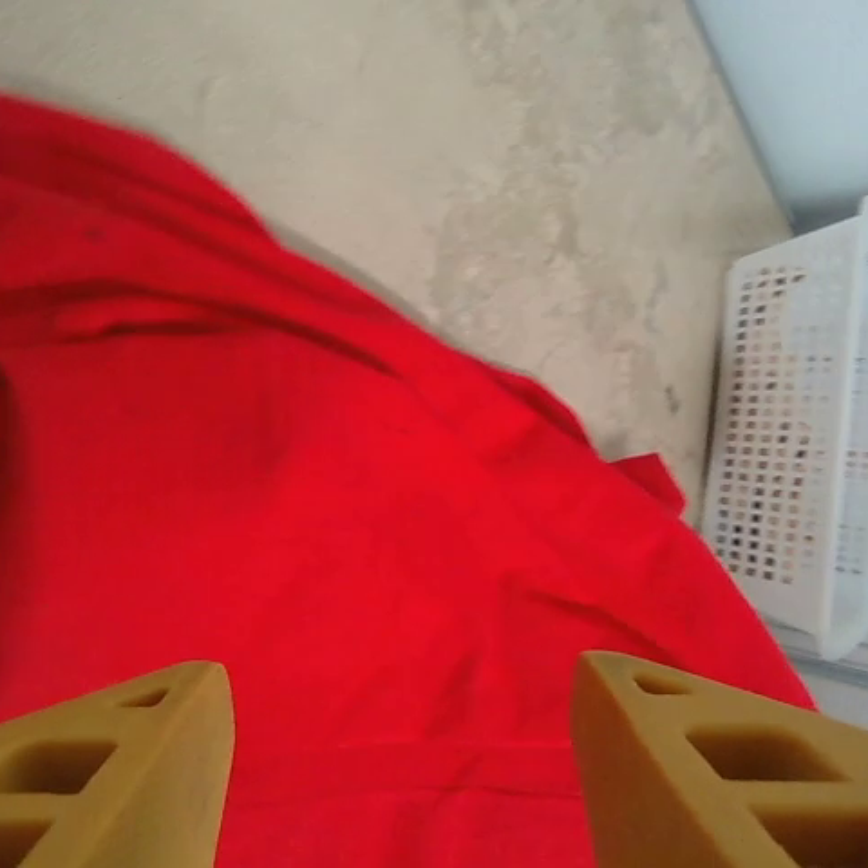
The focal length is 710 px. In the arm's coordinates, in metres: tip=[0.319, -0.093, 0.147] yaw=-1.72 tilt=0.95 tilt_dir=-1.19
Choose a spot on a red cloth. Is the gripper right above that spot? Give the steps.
Red cloth: pixel (270, 471)
Where the gripper would land: (16, 558)
Error right in the image ≈ 0.075 m
Error up in the image ≈ 0.017 m
Image right, in the arm's axes = (cos(yaw), sin(yaw)) = (cos(-1.72), sin(-1.72)) = (-0.149, -0.989)
Image up, in the arm's axes = (-sin(yaw), cos(yaw)) = (0.989, -0.149)
Move = error right × image right + error up × image up = 0.075 × (-0.149, -0.989) + 0.017 × (0.989, -0.149) = (0.006, -0.077) m
New position = tip + move = (0.319, -0.093) + (0.006, -0.077) = (0.325, -0.170) m
Length of the move = √(0.006² + (-0.077)²) = 0.077 m
Lined up (within 0.02 m)? 0.077 ≥ 0.02, so no
